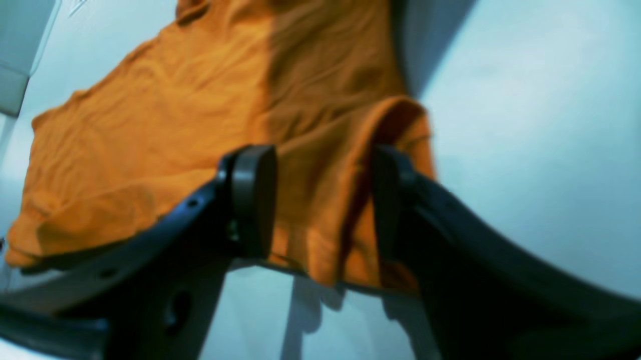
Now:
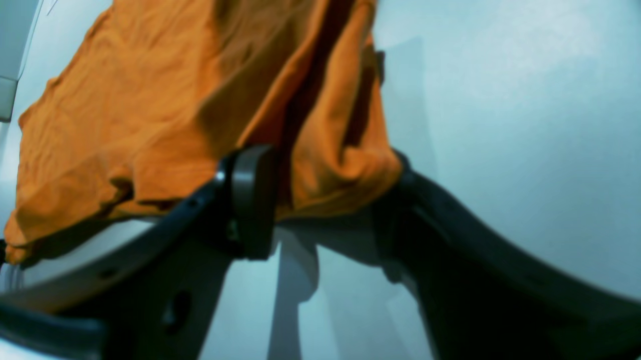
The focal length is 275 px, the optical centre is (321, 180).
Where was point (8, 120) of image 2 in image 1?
[15, 115]
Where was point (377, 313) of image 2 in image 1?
[372, 353]
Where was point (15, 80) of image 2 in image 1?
[26, 75]
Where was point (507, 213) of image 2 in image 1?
hidden
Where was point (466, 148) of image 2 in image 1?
hidden
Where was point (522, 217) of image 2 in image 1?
hidden
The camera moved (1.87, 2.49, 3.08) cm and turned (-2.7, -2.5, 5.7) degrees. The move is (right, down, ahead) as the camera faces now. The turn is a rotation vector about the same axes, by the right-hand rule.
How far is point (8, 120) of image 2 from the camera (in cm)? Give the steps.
Same point in image 1: (15, 115)
Lens distortion: too large to triangulate
Depth by eye ≈ 57.5 cm
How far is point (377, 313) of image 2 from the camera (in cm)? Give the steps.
Same point in image 1: (372, 353)
Lens distortion: small
With the camera's turn undone = (372, 353) rotated by (2.7, 2.5, -5.7) degrees = (399, 331)
Disparity in x = 399 − 377 = 22 px
Pixels from centre = 399 − 321 = 78 px
Depth = (focal length × move right − pixels from centre × move ahead) ÷ disparity = (275 × 1.87 − 78 × 3.08) ÷ 22 = (514.25 − 240.24) ÷ 22 = 274.01 ÷ 22 = 12.5 cm
